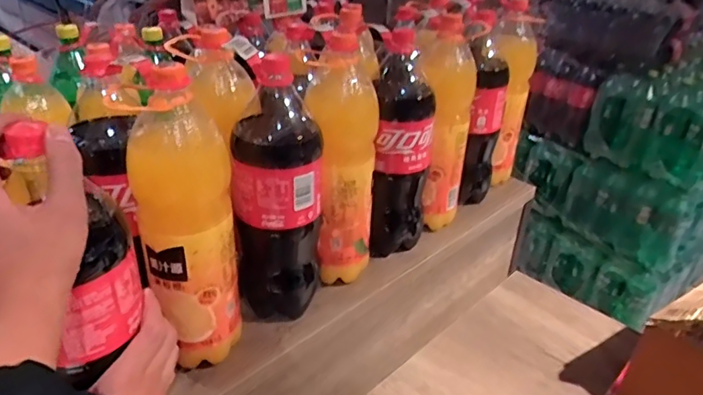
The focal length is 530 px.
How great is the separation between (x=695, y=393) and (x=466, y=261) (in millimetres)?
390

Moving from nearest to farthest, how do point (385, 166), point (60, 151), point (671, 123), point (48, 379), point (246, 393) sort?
point (48, 379), point (60, 151), point (246, 393), point (385, 166), point (671, 123)

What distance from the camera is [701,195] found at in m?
1.775

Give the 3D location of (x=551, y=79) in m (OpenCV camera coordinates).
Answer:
(0.826, -0.487, 2.185)

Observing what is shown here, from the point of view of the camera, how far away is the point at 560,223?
215.4 centimetres

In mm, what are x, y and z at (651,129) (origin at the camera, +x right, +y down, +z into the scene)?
(978, -222, 1724)

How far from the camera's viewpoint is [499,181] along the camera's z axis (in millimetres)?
1017

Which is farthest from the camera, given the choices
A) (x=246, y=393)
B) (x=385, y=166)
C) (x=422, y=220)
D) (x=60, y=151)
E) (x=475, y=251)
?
(x=475, y=251)

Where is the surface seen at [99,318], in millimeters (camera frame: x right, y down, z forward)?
(-196, 94, 411)

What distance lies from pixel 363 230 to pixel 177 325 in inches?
10.93

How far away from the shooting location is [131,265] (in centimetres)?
43.7

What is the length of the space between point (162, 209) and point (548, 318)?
2.563 ft

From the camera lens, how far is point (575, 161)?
2021 millimetres

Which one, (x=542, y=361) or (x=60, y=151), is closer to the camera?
(x=60, y=151)

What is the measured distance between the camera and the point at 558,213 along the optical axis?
2157 millimetres

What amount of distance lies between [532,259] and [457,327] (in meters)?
1.518

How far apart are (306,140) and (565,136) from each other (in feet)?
5.389

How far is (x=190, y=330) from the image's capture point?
0.563 meters

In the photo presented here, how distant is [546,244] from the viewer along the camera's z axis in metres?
2.224

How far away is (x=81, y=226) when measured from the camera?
360 mm

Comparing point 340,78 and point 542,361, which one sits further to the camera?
point 542,361

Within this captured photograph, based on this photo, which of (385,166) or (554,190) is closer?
(385,166)

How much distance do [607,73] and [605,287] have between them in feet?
2.778
